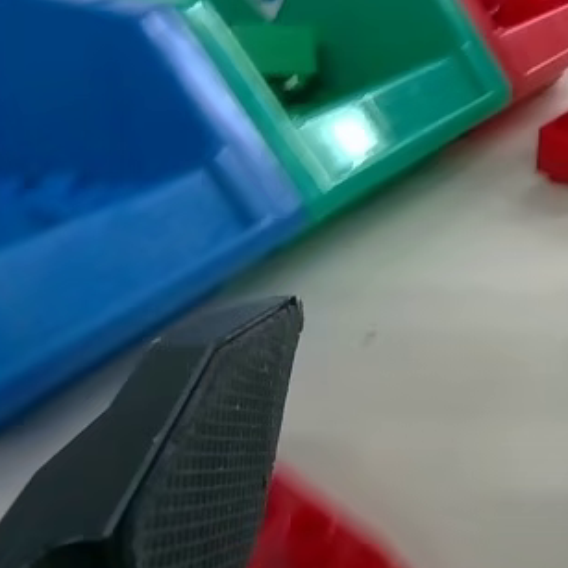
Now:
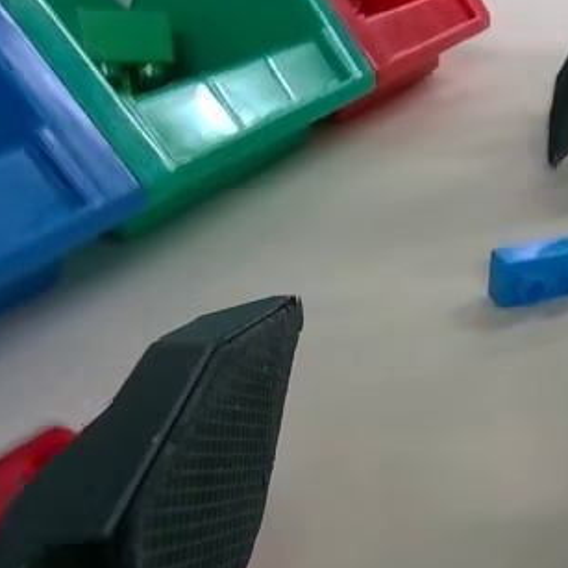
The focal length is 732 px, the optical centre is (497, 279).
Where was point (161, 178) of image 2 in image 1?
[321, 196]
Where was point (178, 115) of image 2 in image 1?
[335, 133]
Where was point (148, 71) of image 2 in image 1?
[294, 82]
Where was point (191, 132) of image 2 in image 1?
[347, 149]
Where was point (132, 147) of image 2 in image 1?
[295, 166]
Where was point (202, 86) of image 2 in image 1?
[354, 103]
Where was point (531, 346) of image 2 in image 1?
out of view
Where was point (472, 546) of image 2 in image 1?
out of view
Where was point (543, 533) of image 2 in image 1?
out of view
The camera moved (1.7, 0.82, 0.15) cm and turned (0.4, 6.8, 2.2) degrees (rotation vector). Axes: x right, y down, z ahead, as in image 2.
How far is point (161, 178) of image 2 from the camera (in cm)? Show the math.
Same point in image 1: (321, 196)
Lens distortion: small
Corrected for the turn = (321, 196) rotated by (-0.4, -6.8, -2.2) degrees = (223, 207)
Disparity in x = 223 - 161 = 62 px
Pixels from centre = 223 - 497 = -274 px
Depth = (focal length * move right - pixels from centre * move ahead) / disparity = (732 * 1.7 - (-274) * 0.15) / 62 = (1244.4 - (-41.1)) / 62 = 1285.5 / 62 = 20.7 cm
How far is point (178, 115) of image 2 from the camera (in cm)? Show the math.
Same point in image 1: (335, 133)
Lens distortion: small
Corrected for the turn = (335, 133) rotated by (-0.4, -6.8, -2.2) degrees = (236, 142)
Disparity in x = 236 - 178 = 58 px
Pixels from centre = 236 - 497 = -261 px
Depth = (focal length * move right - pixels from centre * move ahead) / disparity = (732 * 1.7 - (-261) * 0.15) / 58 = (1244.4 - (-39.15)) / 58 = 1283.55 / 58 = 22.1 cm
